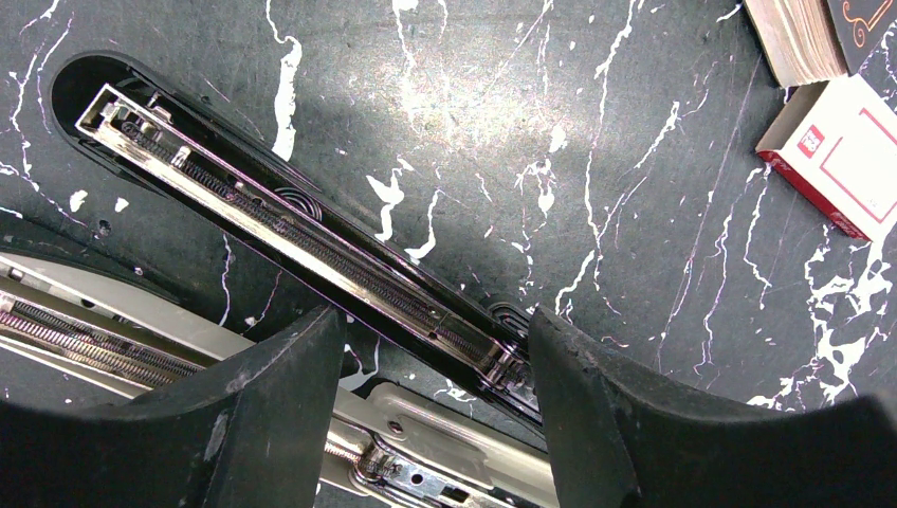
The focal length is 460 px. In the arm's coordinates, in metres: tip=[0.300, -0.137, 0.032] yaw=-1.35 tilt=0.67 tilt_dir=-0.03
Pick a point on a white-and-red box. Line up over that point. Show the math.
White-and-red box: pixel (826, 145)
Where the gripper would land: (429, 306)
Error right in the picture ≈ 0.152 m
Error up in the picture ≈ 0.054 m
Picture right, in the arm's axes = (cos(yaw), sin(yaw)) = (cos(-1.35), sin(-1.35)) = (0.219, -0.976)
Picture up, in the arm's axes = (-sin(yaw), cos(yaw)) = (0.976, 0.219)
Move = error right × picture right + error up × picture up = 0.152 × (0.219, -0.976) + 0.054 × (0.976, 0.219) = (0.086, -0.137) m
New position = tip + move = (0.300, -0.137) + (0.086, -0.137) = (0.386, -0.274) m
Length of the move = √(0.086² + (-0.137)²) = 0.162 m
Lined up before moving (within 0.02 m)? 0.162 ≥ 0.02, so no
